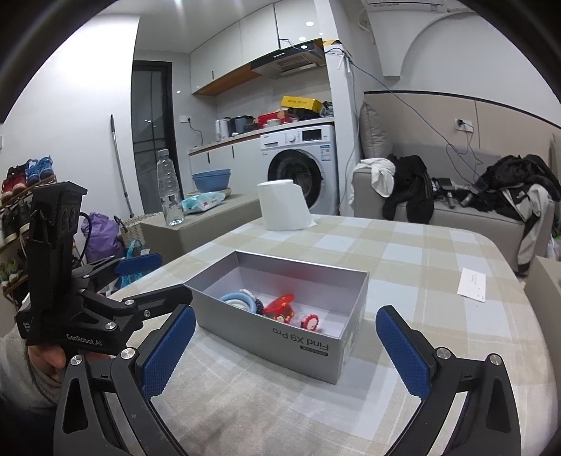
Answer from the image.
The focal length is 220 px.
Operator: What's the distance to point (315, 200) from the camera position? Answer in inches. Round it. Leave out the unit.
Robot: 58
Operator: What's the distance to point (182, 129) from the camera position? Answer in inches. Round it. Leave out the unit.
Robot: 82
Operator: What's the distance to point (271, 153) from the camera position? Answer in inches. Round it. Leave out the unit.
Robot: 61
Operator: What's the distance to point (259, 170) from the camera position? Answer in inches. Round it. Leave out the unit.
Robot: 70
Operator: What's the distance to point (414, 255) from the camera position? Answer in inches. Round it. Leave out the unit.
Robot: 14
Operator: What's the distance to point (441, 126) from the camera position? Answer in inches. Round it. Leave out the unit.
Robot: 48
